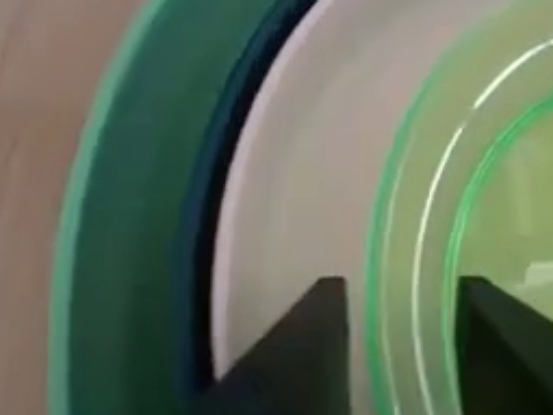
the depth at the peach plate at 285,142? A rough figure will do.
0.13 m
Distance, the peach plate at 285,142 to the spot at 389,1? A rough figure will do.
0.04 m
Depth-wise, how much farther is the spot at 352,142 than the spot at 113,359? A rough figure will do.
0.03 m
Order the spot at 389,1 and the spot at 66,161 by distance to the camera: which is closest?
the spot at 389,1
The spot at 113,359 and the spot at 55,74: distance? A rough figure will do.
0.09 m
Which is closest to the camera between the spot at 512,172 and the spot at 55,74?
the spot at 512,172
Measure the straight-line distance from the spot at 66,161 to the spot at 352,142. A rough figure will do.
0.07 m
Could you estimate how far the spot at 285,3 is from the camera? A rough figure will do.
0.13 m
